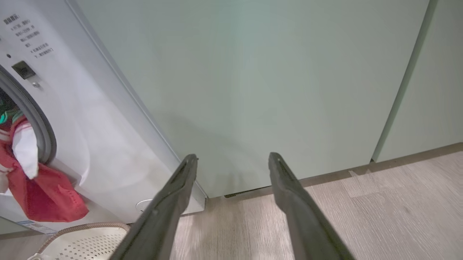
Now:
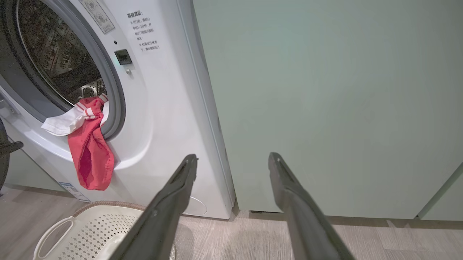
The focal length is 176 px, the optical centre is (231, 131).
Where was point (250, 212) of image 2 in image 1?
[224, 197]
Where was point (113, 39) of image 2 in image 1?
[5, 52]
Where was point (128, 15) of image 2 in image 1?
[5, 21]
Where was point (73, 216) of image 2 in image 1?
[39, 253]
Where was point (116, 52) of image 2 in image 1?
[14, 67]
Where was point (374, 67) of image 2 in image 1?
[283, 24]
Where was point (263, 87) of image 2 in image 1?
[183, 69]
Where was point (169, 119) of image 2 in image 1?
[98, 126]
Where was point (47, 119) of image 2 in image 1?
out of view
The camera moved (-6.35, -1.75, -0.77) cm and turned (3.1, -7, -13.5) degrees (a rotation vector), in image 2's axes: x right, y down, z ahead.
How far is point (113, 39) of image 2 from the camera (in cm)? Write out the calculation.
Same point in image 1: (5, 52)
Lens distortion: too large to triangulate
Depth by eye: about 25.7 cm
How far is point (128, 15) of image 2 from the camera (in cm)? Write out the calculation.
Same point in image 1: (5, 21)
Lens distortion: too large to triangulate
Depth by eye: about 21.6 cm
